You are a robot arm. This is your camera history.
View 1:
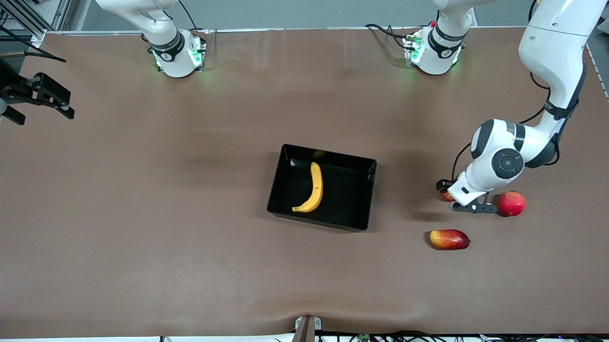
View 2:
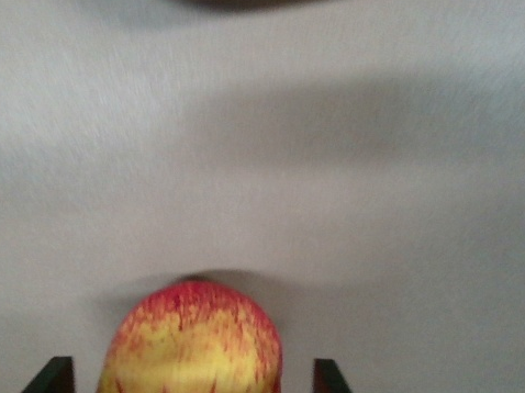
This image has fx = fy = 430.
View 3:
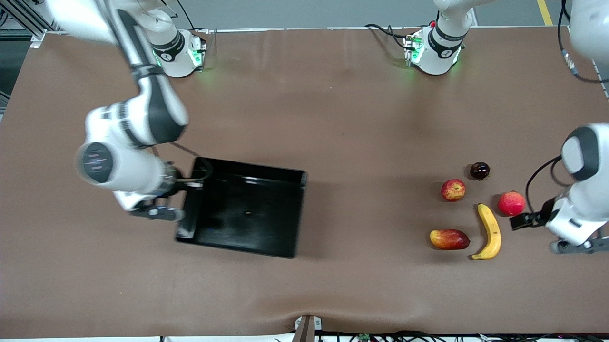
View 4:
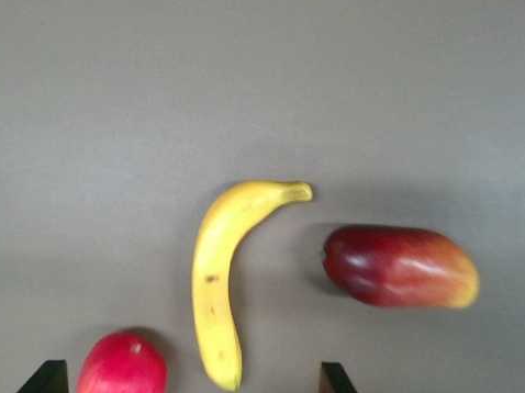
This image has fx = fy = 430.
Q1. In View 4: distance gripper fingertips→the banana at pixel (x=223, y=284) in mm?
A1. 189

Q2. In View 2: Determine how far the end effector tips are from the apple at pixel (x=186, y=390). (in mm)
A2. 41

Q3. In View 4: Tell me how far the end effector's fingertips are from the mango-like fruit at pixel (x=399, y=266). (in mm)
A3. 211

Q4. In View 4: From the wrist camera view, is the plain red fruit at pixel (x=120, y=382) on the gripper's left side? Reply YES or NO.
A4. YES

